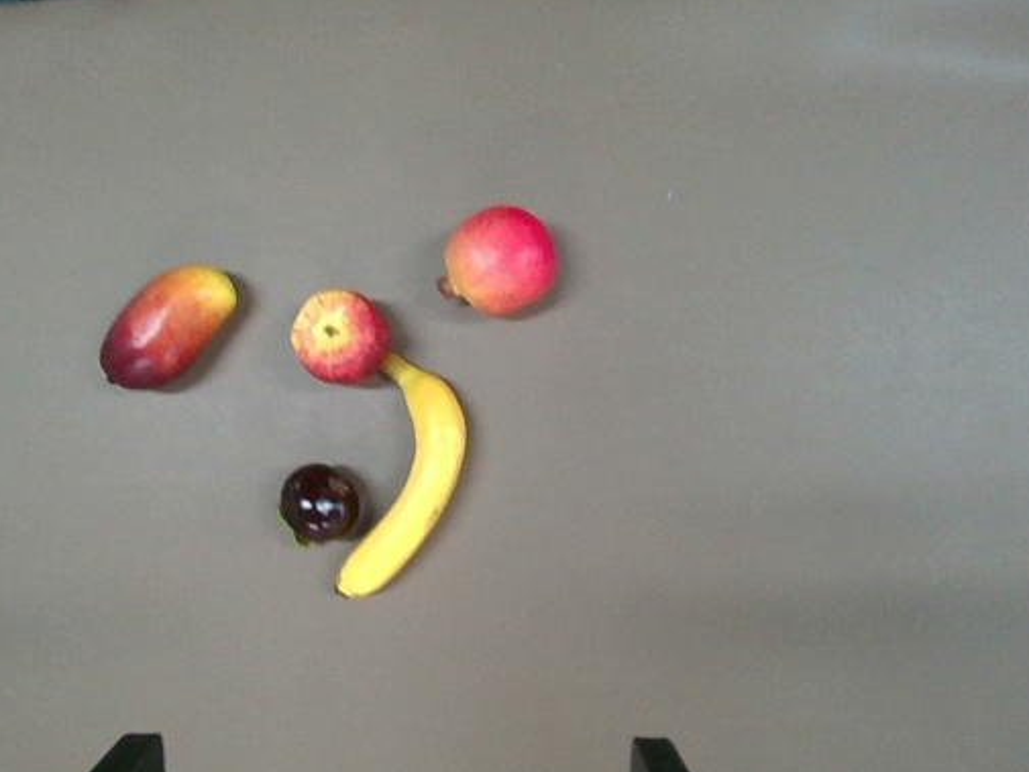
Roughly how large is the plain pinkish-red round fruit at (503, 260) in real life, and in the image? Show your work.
Physical span ≈ 7.9 cm
Opposite edges: (449, 242), (555, 278)
Span in pixels = √((555 - 449)² + (278 - 242)²) = 112 px
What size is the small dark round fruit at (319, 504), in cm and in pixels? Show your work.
Physical span ≈ 5.8 cm
Opposite edges: (319, 465), (319, 542)
Span in pixels = 542 - 465 = 77 px
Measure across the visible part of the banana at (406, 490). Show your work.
Physical span ≈ 16.3 cm
Opposite edges: (387, 582), (431, 373)
Span in pixels = √((431 - 387)² + (582 - 373)²) = 214 px
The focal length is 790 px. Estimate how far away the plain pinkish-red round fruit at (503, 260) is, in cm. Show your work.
Distance from the camera = focal length × physical span / span in pixels = 790 × 7.9 / 112 = 55.7 cm
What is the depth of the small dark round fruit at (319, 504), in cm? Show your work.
Distance from the camera = focal length × physical span / span in pixels = 790 × 5.8 / 77 = 59.5 cm
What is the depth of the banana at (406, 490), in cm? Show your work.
Distance from the camera = focal length × physical span / span in pixels = 790 × 16.3 / 214 = 60.2 cm
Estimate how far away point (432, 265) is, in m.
0.616
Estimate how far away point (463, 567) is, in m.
0.628
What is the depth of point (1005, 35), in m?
0.555
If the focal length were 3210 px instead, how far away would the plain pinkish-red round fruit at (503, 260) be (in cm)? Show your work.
Distance from the camera = focal length × physical span / span in pixels = 3210 × 7.9 / 112 = 226.4 cm
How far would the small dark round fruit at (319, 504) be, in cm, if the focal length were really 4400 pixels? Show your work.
Distance from the camera = focal length × physical span / span in pixels = 4400 × 5.8 / 77 = 331.4 cm
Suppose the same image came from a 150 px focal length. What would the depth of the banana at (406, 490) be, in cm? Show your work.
Distance from the camera = focal length × physical span / span in pixels = 150 × 16.3 / 214 = 11.4 cm
